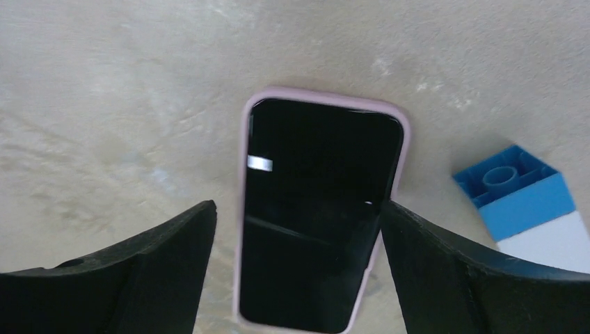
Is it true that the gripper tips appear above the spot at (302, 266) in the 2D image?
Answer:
yes
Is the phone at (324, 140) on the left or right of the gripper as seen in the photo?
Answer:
right
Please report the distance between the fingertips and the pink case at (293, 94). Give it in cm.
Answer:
6.2 cm
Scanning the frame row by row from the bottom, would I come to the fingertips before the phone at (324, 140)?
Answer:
yes
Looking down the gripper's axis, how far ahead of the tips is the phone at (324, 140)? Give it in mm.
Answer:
23 mm
